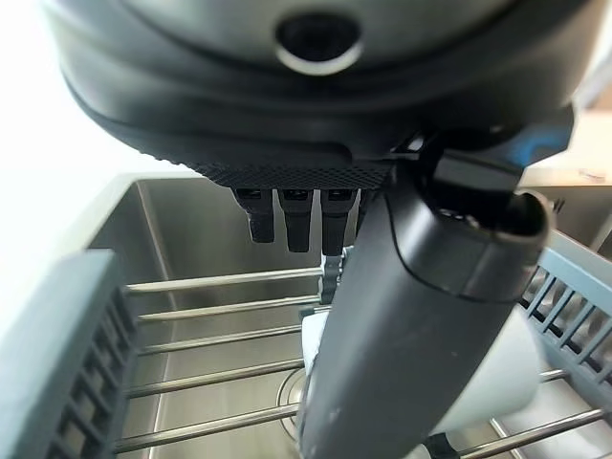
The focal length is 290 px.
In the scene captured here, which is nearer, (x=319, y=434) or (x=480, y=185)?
(x=480, y=185)

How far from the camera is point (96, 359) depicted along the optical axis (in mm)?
151

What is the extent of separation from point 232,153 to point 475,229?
53mm

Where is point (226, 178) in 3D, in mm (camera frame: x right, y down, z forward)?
(-28, -18, 85)

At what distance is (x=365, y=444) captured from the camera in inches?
3.93

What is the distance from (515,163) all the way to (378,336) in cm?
5.2

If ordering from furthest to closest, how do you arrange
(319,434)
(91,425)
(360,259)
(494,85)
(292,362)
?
1. (292,362)
2. (91,425)
3. (319,434)
4. (360,259)
5. (494,85)

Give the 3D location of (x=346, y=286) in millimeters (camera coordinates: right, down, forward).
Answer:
(7, 14, 87)

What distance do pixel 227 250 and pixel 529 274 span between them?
0.358 meters

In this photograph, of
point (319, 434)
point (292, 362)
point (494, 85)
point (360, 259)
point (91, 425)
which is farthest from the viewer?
point (292, 362)

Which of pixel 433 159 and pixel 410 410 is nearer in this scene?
pixel 433 159

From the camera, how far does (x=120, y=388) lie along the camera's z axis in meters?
0.165

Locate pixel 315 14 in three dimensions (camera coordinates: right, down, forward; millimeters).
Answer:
(-1, -33, 42)

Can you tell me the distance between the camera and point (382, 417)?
0.302 ft

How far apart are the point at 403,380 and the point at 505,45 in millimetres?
79

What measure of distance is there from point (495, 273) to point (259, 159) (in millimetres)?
57

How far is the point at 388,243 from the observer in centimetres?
7.1

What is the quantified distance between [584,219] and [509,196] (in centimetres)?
56.5

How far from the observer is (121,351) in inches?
6.91

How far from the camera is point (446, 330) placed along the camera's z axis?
0.071 m

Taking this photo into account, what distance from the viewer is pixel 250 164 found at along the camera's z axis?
6.6cm

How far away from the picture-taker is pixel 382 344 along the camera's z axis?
0.079 m

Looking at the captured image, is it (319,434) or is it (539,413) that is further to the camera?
(539,413)
